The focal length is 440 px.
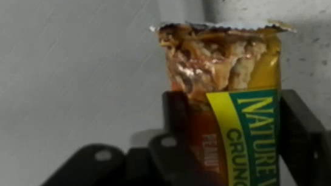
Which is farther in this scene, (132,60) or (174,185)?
(132,60)

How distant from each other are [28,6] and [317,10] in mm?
142

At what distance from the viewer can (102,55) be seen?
0.224 meters

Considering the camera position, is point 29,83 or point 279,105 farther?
point 29,83

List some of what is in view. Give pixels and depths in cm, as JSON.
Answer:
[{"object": "peanut bar", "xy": [233, 120], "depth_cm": 15.3}]

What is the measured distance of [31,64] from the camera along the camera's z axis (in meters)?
0.225

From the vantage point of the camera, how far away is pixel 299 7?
218 millimetres

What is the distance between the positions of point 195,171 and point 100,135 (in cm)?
14.2

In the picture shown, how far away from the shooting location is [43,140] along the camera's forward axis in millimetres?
243

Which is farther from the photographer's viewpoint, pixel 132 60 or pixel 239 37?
pixel 132 60

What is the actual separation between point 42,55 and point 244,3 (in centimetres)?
10.5

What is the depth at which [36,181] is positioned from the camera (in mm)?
253

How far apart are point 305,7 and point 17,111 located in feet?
0.517

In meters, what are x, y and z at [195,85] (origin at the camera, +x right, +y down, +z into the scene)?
(0.010, -0.003, 0.155)

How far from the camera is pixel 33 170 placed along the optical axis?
0.250m

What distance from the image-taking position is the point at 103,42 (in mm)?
221

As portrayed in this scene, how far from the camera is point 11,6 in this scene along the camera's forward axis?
21.4cm

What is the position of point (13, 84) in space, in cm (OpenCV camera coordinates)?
(-8.0, -0.4, 23.0)
